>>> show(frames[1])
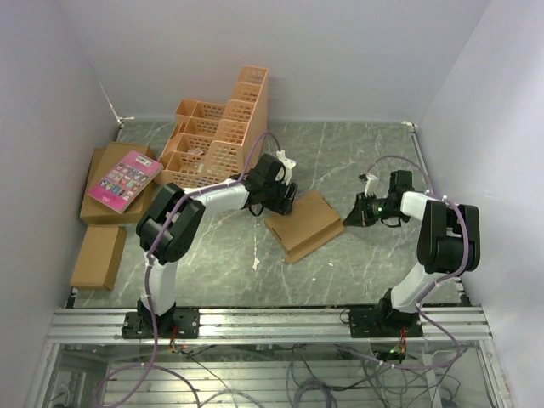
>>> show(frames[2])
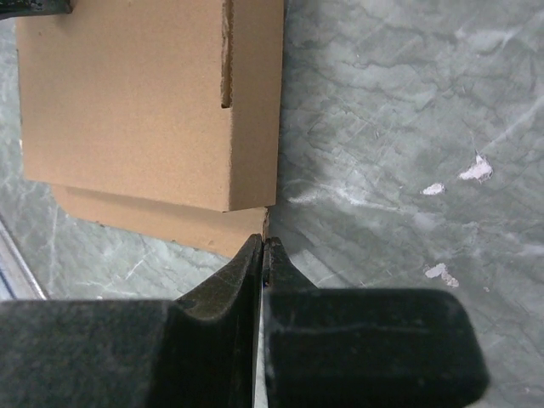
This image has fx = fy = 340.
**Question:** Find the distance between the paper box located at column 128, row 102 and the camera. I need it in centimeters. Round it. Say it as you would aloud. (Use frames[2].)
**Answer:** Sixteen centimetres

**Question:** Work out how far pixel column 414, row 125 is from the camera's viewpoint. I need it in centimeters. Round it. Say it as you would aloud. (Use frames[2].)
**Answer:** Thirteen centimetres

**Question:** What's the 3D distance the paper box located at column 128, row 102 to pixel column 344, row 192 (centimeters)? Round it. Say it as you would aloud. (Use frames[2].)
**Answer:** Eleven centimetres

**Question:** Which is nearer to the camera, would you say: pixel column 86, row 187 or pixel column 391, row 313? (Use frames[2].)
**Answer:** Pixel column 391, row 313

